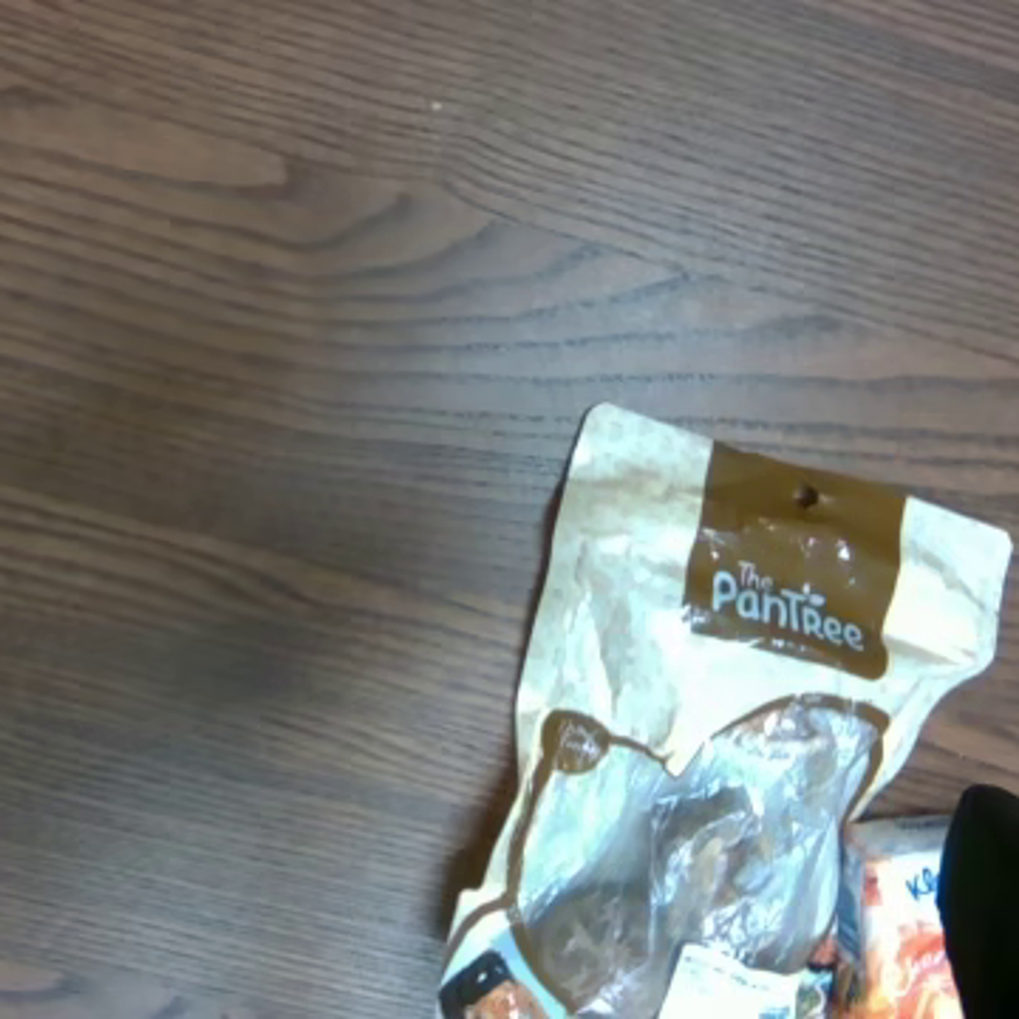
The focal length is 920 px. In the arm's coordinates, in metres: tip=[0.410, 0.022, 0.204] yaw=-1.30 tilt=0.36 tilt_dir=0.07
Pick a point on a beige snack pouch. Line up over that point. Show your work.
Beige snack pouch: at (771, 604)
Spot straight below the gripper: (394, 549)
Gap right in the picture ≈ 0.119 m
Gap up in the picture ≈ -0.014 m
Picture right, in the arm's axes = (cos(yaw), sin(yaw)) = (cos(-1.30), sin(-1.30)) = (0.267, -0.964)
Picture up, in the arm's axes = (-sin(yaw), cos(yaw)) = (0.964, 0.267)
Move = gap right · picture right + gap up · picture up = 0.119 · (0.267, -0.964) + (-0.014) · (0.964, 0.267) = (0.018, -0.118) m
New position = tip + move = (0.410, 0.022) + (0.018, -0.118) = (0.428, -0.096) m
Distance to move = √(0.018² + (-0.118)²) = 0.119 m
Lined up to begin with (within 0.02 m)? 0.119 ≥ 0.02, so no
